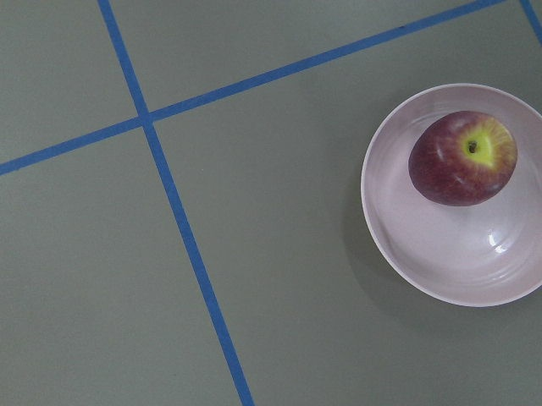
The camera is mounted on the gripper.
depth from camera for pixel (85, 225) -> 35.0 centimeters.
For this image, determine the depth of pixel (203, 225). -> 35.7 centimeters.
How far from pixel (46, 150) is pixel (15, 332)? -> 16.2 centimeters.
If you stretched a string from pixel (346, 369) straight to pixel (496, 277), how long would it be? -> 15.8 centimeters.
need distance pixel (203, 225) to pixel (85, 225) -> 10.5 centimeters.
